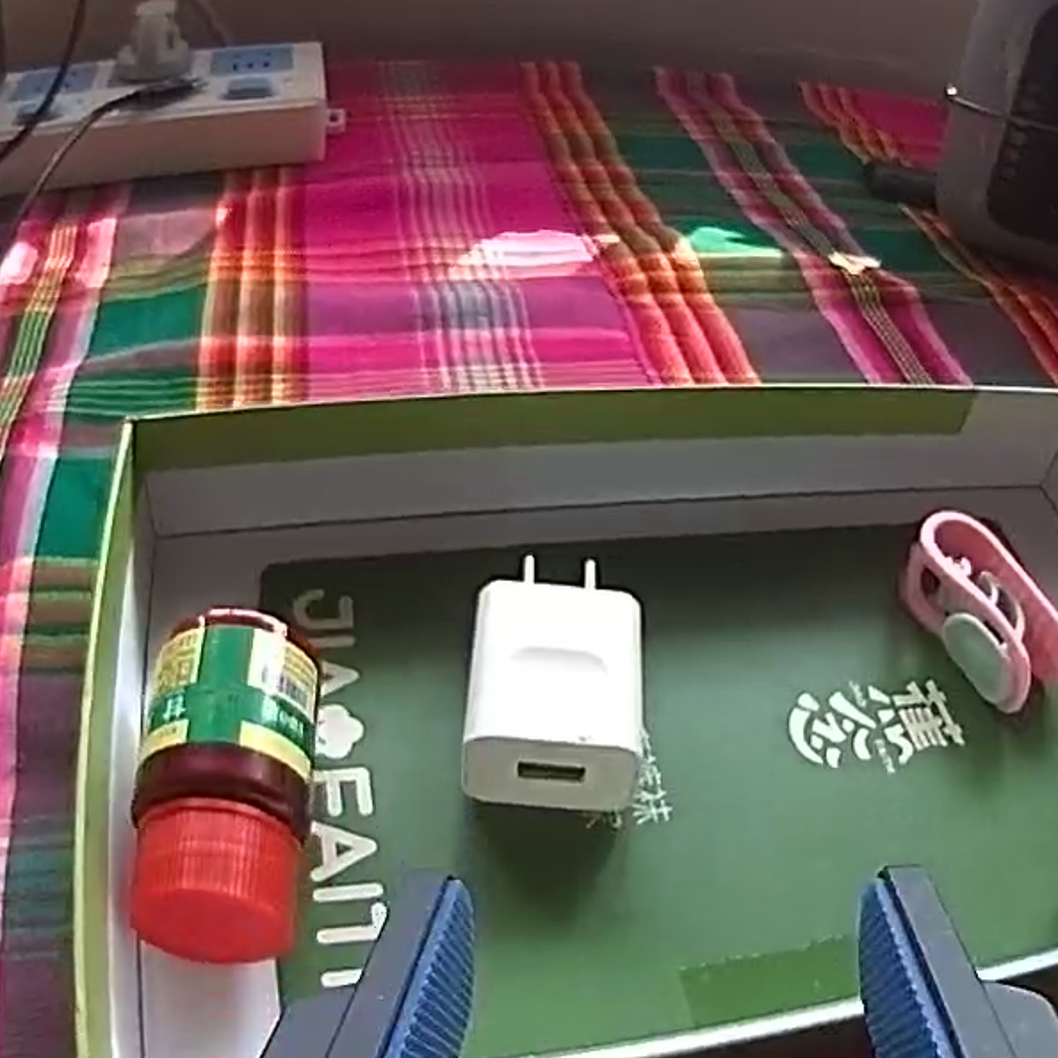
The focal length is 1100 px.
Pushing the red-capped bottle at pixel (221, 777) from its left side in the image, would it travel toward the middle or the edge of the photo?
a. the edge
b. the middle
b. the middle
To swap the places of the pink clip and the power strip, which way in the image must the pink clip move, left or right?
a. right
b. left
b. left
If this photo were rotated 180 degrees, which side would the power strip be on, left or right?
a. left
b. right
b. right
From the camera's view, is the claim 'the pink clip is not right of the white charger' mistaken?
a. no
b. yes
b. yes
Someone behind the camera is looking at the red-capped bottle at pixel (221, 777). Which way should they turn their head to see the white charger, right or left?
a. left
b. right
b. right
Would the pink clip have a bigger row number than the power strip in an image array where row 0 is the top?
a. no
b. yes
b. yes
